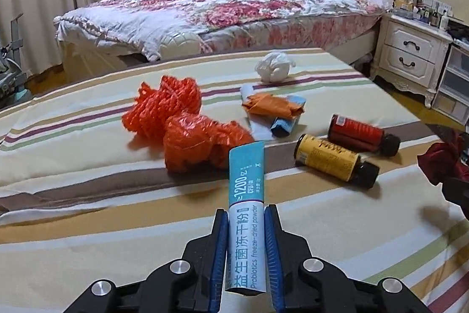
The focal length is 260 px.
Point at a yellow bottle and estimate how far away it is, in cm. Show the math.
Pixel: (335, 160)
Endpoints: (330, 176), (341, 147)
Size in the image = √((341 - 330)² + (176 - 147)²) = 31 px
Physical size ≈ 2.5 cm
Depth = focal length · physical size / size in the image = 260 · 2.5 / 31 = 21.0 cm
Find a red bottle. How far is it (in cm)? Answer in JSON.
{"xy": [362, 135], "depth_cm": 22.0}
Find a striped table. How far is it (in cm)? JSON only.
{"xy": [31, 207], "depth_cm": 17.1}
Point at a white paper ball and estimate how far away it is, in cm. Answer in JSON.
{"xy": [276, 67], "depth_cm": 31.5}
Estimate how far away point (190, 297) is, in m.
0.068
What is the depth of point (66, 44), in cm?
137.4
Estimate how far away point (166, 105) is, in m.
0.217
